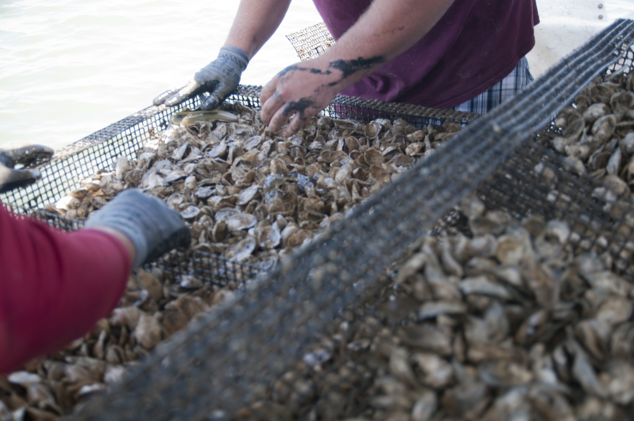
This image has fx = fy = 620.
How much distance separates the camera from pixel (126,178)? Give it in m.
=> 1.254
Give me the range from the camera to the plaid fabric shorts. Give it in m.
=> 1.336
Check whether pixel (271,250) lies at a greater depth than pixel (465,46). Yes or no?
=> no
